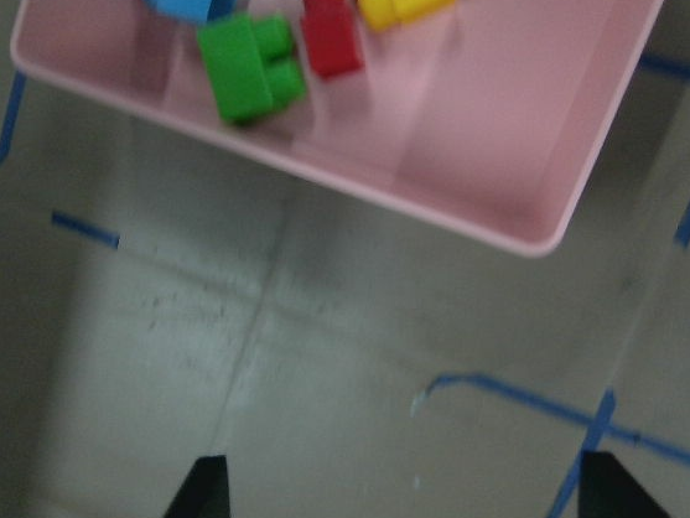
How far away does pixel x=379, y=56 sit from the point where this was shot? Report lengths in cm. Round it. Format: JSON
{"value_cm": 39}
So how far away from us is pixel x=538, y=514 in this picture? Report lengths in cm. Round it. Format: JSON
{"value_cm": 40}
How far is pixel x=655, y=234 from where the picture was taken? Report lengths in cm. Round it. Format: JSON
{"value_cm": 37}
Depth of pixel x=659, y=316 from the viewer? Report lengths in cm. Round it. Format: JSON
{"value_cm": 37}
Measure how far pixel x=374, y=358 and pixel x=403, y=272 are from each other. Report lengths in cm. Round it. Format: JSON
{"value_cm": 7}
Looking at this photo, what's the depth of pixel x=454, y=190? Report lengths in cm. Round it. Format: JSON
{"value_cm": 39}
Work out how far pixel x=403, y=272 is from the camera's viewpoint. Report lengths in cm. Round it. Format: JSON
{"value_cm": 40}
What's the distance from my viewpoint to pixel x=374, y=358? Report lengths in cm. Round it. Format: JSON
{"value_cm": 41}
